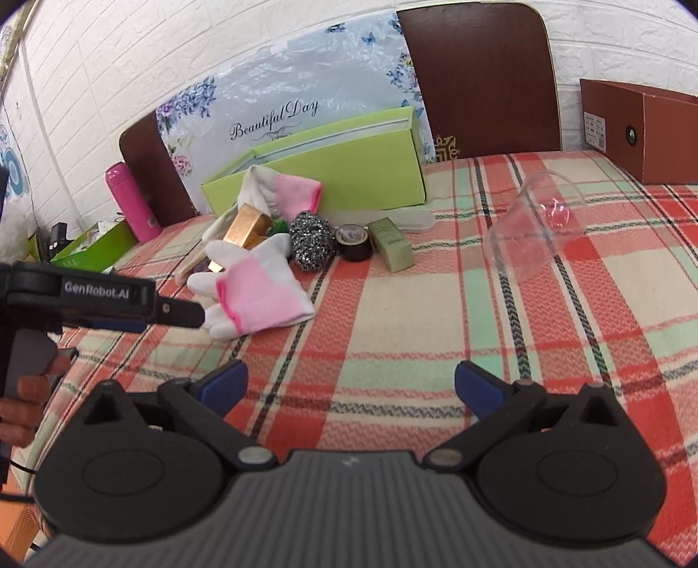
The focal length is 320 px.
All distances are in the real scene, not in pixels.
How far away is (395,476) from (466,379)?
0.245ft

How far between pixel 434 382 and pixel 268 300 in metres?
0.137

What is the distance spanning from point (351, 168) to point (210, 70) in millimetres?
379

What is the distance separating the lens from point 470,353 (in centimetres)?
18.5

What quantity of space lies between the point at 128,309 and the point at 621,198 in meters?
0.425

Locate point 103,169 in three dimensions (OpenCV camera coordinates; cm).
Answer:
(-65.0, -29.9, 63.3)

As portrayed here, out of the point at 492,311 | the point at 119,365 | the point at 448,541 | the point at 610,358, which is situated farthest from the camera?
the point at 119,365

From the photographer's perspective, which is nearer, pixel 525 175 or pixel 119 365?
pixel 119 365

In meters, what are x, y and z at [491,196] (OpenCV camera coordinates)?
(0.156, -0.095, 0.325)

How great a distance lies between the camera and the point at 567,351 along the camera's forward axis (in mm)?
160

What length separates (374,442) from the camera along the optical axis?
6.12 inches

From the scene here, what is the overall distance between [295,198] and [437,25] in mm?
322

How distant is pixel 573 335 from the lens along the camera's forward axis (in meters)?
0.167

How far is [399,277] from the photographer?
0.866ft

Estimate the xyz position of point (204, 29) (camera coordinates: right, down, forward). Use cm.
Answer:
(-25.8, -44.9, 40.2)

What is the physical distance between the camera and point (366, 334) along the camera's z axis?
8.79 inches

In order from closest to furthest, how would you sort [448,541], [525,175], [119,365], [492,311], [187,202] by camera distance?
[448,541]
[492,311]
[119,365]
[525,175]
[187,202]

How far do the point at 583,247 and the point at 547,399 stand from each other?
0.699 ft

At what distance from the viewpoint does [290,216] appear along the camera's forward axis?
1.211 feet

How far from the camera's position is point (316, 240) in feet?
0.958

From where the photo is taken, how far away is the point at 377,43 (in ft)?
1.218

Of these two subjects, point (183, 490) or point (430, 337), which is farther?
point (430, 337)
